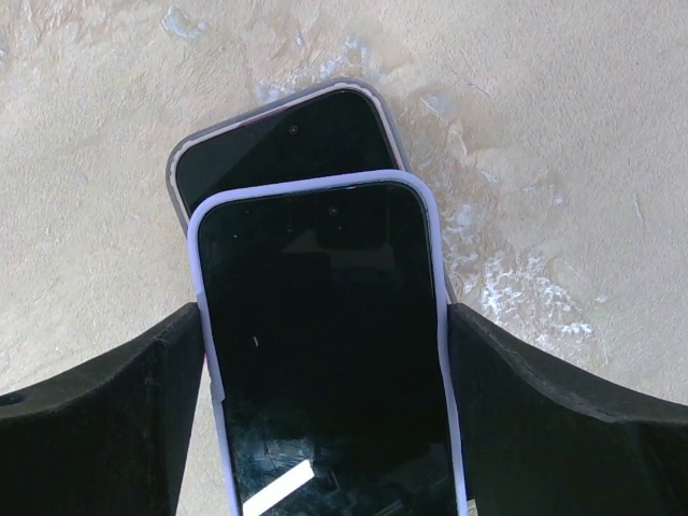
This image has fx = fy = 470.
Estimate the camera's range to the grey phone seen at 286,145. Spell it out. Fifteen centimetres.
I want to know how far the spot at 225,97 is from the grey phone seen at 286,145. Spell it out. Three centimetres.
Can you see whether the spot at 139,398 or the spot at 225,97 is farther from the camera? The spot at 225,97.
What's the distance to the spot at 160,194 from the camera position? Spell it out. Sixteen centimetres.
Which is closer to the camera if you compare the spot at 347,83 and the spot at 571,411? The spot at 571,411.
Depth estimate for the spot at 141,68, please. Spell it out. Sixteen centimetres.
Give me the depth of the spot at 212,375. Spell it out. Eleven centimetres.
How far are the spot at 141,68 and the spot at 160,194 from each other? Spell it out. Four centimetres.
